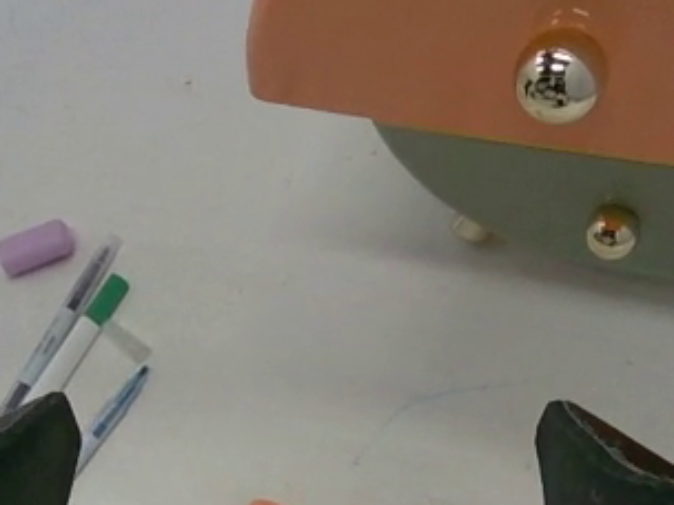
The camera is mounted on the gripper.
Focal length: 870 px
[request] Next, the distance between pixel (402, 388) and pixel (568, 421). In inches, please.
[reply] That's roughly 11.0 in.
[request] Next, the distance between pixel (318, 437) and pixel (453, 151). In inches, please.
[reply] That's roughly 5.7 in.
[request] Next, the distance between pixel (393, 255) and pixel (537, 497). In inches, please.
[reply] That's roughly 6.0 in.
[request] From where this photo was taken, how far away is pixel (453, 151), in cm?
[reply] 37.4 cm, roughly.
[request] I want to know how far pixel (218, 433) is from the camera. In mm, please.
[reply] Roughly 419 mm from the viewpoint.
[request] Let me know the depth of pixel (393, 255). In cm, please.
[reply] Depth: 45.9 cm.
